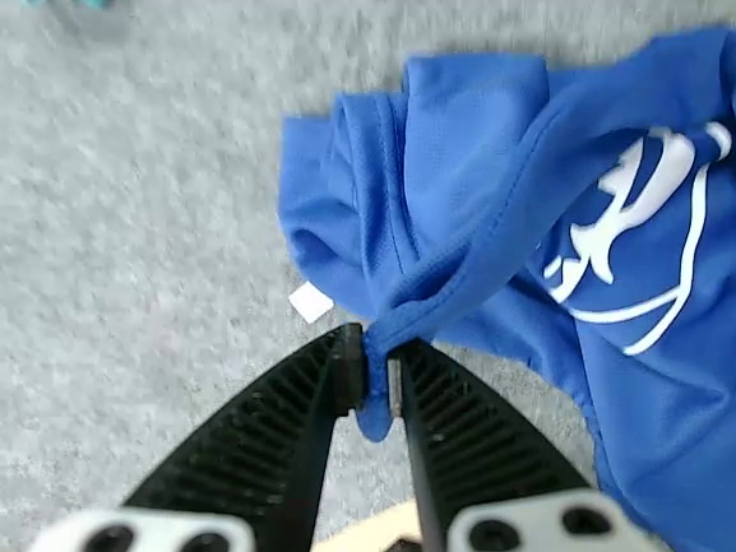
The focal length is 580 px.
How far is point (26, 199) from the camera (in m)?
0.254
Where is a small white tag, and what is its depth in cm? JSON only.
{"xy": [308, 298], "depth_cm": 25.8}
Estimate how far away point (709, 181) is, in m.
0.219
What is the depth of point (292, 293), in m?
0.258
